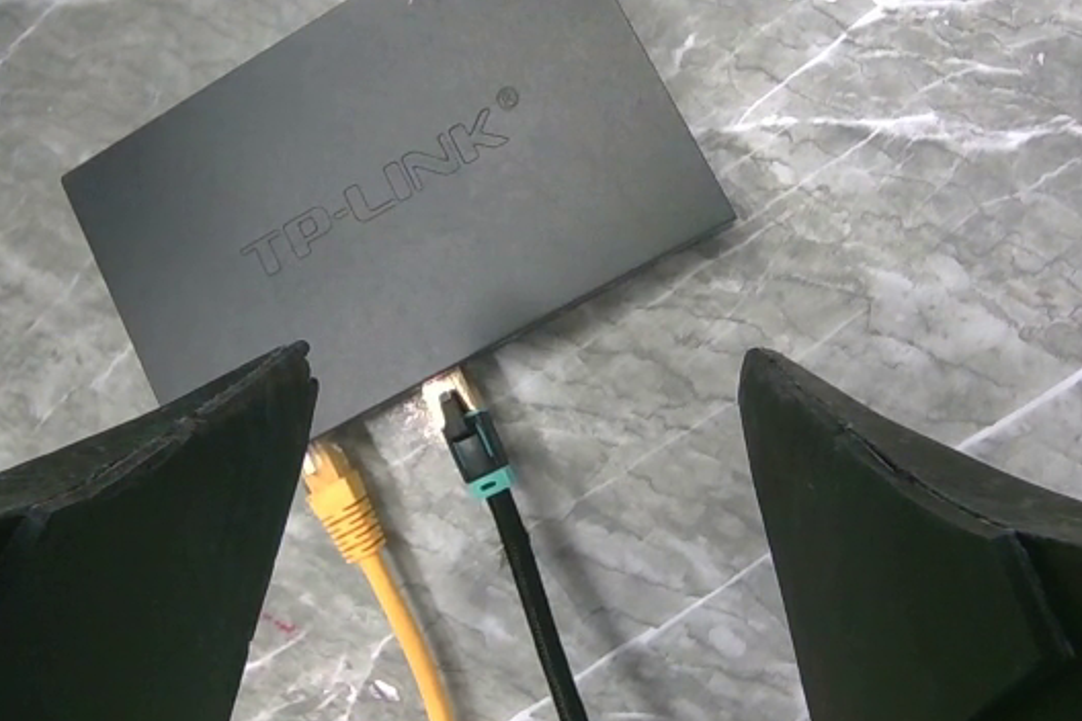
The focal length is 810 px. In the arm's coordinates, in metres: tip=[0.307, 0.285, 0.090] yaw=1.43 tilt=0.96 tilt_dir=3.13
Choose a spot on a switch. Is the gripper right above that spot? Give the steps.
Switch: at (392, 171)
Spot straight below the gripper: (584, 354)
Gap right in the image ≈ -0.046 m
Gap up in the image ≈ 0.048 m
Image right, in the arm's axes = (cos(yaw), sin(yaw)) = (cos(1.43), sin(1.43)) = (0.140, 0.990)
Image up, in the arm's axes = (-sin(yaw), cos(yaw)) = (-0.990, 0.140)
Move = gap right × image right + gap up × image up = -0.046 × (0.140, 0.990) + 0.048 × (-0.990, 0.140) = (-0.054, -0.039) m
Goal = tip + move = (0.307, 0.285) + (-0.054, -0.039) = (0.253, 0.246) m
Length of the move = √((-0.054)² + (-0.039)²) = 0.067 m
Lined up (within 0.02 m)? 0.067 ≥ 0.02, so no
